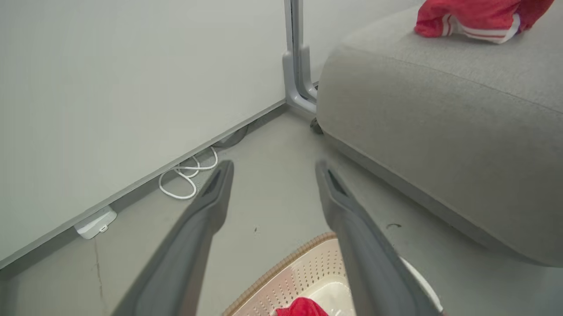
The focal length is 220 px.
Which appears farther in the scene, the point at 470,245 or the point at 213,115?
the point at 213,115

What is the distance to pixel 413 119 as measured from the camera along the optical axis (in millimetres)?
368

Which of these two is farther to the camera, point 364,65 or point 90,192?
point 90,192

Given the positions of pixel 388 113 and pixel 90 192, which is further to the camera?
pixel 90 192

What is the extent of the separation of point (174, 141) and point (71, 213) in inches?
11.62

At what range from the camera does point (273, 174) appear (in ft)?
2.126

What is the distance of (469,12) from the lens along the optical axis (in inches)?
11.94

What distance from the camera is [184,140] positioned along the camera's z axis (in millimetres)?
615

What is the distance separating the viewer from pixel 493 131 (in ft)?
0.936

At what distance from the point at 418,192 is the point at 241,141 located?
1.815 ft

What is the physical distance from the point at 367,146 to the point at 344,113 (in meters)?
0.091

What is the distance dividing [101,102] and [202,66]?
237 millimetres

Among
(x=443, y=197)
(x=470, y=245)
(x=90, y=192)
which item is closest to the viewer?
(x=443, y=197)

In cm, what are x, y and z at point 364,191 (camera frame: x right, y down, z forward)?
(22.2, 10.6, 57.2)

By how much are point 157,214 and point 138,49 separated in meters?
0.421

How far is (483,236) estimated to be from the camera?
368 millimetres

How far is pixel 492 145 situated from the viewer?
11.43 inches

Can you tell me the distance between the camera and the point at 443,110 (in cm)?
32.8

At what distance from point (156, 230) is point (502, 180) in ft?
2.346

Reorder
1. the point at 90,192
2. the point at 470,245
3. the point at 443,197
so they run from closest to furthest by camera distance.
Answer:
the point at 443,197 → the point at 470,245 → the point at 90,192

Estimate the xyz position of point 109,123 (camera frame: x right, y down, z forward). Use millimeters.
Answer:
(-386, -62, 471)

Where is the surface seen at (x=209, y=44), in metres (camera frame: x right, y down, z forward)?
(-0.178, -0.265, 0.528)

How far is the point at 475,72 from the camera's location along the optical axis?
30.1 cm
